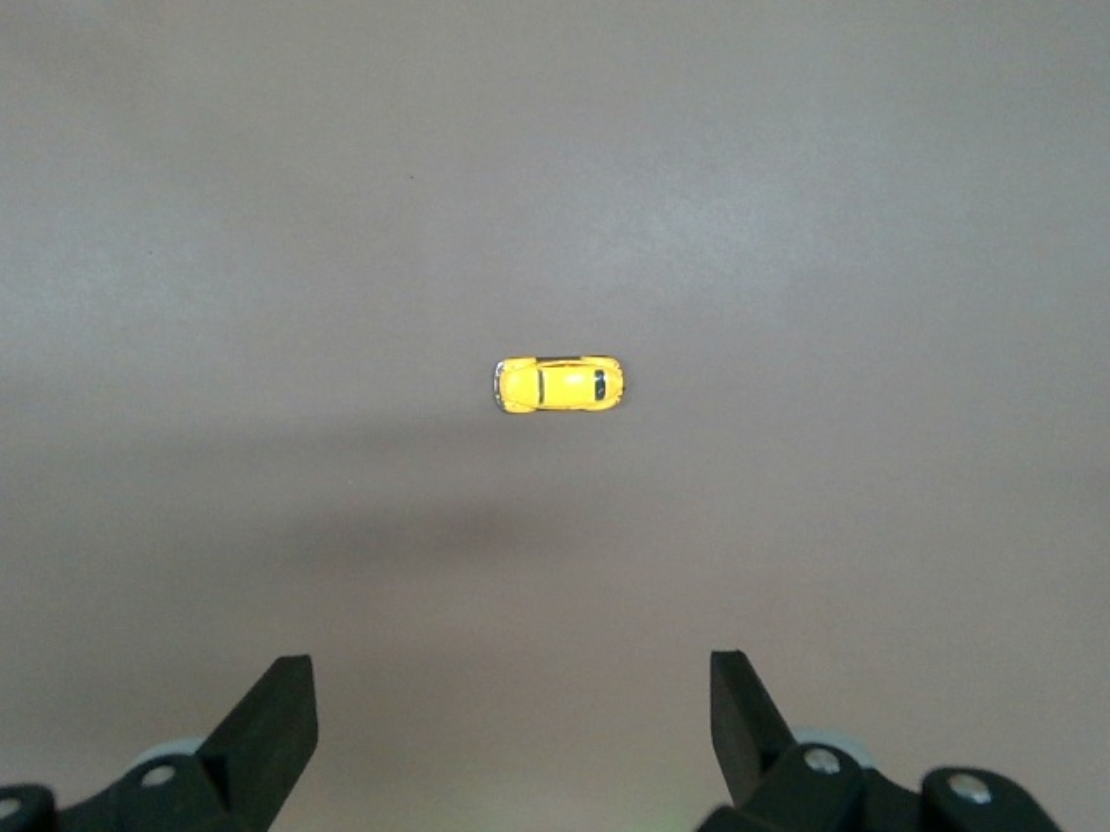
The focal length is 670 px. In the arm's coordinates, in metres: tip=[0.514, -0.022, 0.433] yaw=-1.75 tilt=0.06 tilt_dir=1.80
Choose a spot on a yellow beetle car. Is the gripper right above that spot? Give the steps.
Yellow beetle car: pixel (573, 382)
Going straight down, the gripper lands at: (569, 417)
Gap right in the picture ≈ 0.005 m
Gap up in the picture ≈ 0.034 m
Picture right, in the arm's axes = (cos(yaw), sin(yaw)) = (cos(-1.75), sin(-1.75)) = (-0.178, -0.984)
Picture up, in the arm's axes = (-sin(yaw), cos(yaw)) = (0.984, -0.178)
Move = gap right × picture right + gap up × picture up = 0.005 × (-0.178, -0.984) + 0.034 × (0.984, -0.178) = (0.033, -0.011) m
Target = tip + move = (0.514, -0.022) + (0.033, -0.011) = (0.547, -0.033) m
Length of the move = √(0.033² + (-0.011)²) = 0.035 m
Lined up (within 0.02 m)? 0.035 ≥ 0.02, so no
